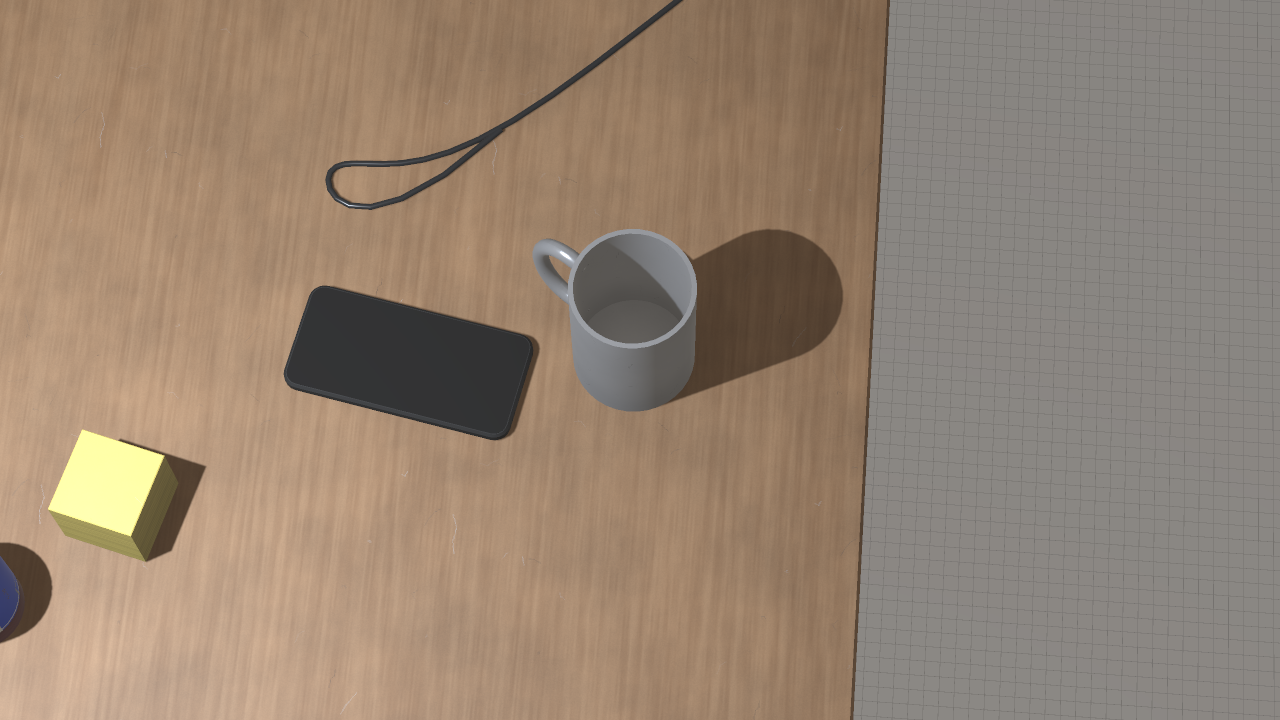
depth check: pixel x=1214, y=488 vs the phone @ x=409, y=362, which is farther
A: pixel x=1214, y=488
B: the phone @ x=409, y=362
A
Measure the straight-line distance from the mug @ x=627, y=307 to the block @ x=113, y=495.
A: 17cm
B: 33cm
B
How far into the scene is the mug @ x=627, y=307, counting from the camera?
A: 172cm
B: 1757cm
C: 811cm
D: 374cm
A
